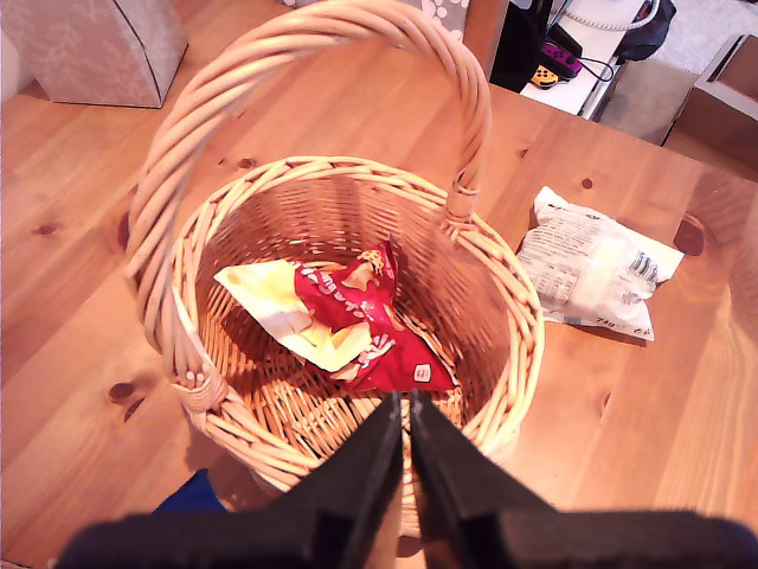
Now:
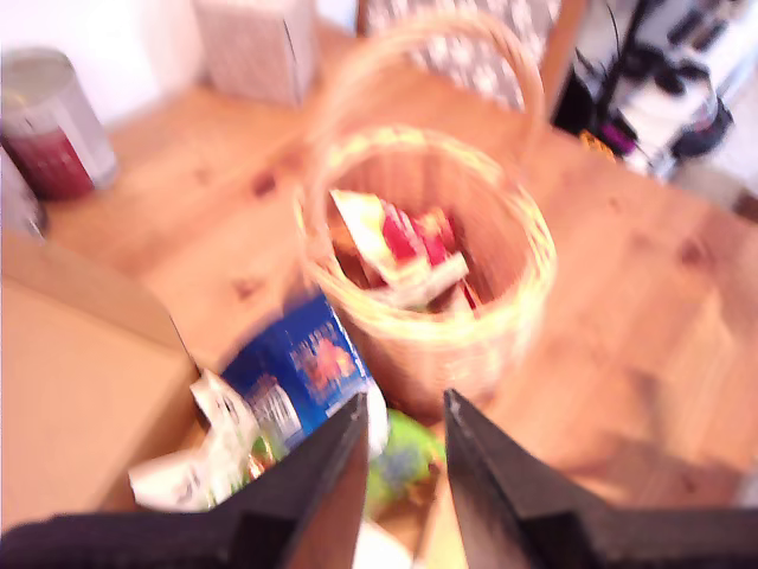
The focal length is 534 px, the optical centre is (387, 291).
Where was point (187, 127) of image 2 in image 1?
[20, 159]
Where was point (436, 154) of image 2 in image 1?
[352, 182]
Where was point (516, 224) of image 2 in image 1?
[480, 279]
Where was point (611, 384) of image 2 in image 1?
[624, 446]
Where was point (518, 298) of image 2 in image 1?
[505, 425]
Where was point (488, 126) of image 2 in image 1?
[416, 95]
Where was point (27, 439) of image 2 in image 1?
out of view
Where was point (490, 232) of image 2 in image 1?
[444, 277]
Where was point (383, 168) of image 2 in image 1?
[283, 213]
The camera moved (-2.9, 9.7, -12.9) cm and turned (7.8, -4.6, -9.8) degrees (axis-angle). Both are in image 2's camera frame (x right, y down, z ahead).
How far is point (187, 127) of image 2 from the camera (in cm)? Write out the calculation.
In image 1: (20, 159)
Lens distortion: small
With the camera's turn undone = (20, 159) rotated by (-7.8, 4.6, 9.8) degrees = (109, 186)
Parallax in x = 109 - 187 = -78 px
Pixels from centre = 109 - 387 = -278 px
Depth = (focal length * move right - pixels from centre * move ahead) / parallax = (534 * (-2.9) - (-278) * (-12.9)) / (-78) = (-1548.6 - 3586.2) / (-78) = -5134.8 / (-78) = 65.8 cm
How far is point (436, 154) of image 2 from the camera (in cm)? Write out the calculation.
In image 1: (352, 182)
Lens distortion: small
With the camera's turn undone = (352, 182) rotated by (-7.8, 4.6, 9.8) degrees = (408, 255)
Parallax in y = 255 - 154 = 101 px
Pixels from centre = 255 - 291 = -36 px
Depth = (focal length * move down - pixels from centre * move ahead) / parallax = (534 * 9.7 - (-36) * (-12.9)) / 101 = (5179.8 - 464.4) / 101 = 4715.4 / 101 = 46.7 cm
